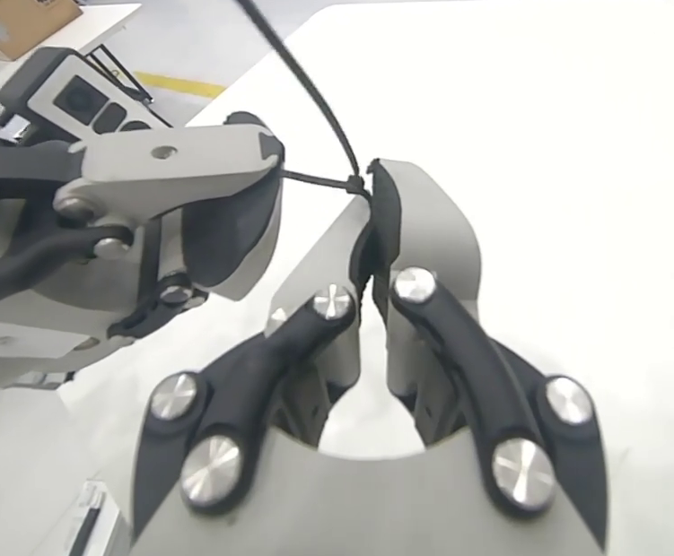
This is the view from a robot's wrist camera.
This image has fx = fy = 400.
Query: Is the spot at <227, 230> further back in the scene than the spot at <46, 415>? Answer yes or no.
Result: no
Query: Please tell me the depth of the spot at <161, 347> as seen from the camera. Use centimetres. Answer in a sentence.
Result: The camera is 36.1cm from the spot at <161, 347>.
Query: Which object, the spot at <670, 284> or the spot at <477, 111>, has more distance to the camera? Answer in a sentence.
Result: The spot at <477, 111> is the more distant one.
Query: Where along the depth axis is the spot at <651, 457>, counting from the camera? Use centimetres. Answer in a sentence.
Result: The spot at <651, 457> sits about 18.8cm away.
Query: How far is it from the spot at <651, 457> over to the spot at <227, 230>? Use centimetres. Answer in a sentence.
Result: That's roughly 21.4cm.
